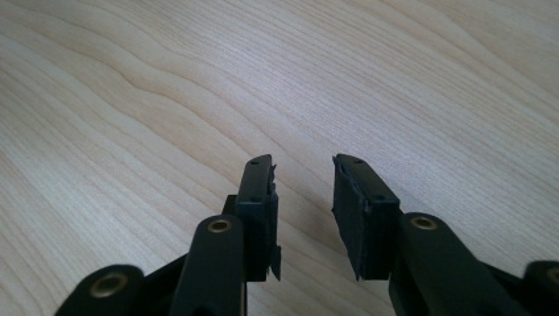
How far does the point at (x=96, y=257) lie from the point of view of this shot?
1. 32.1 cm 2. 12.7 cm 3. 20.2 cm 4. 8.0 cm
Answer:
2
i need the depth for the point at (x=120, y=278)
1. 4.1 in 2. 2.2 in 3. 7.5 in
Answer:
2
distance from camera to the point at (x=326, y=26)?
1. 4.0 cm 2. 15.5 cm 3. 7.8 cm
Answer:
2
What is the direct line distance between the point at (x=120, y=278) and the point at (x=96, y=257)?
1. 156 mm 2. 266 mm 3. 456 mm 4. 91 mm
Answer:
4
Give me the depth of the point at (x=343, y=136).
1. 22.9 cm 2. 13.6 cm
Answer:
2
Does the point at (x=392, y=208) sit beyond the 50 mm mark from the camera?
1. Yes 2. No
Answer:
1
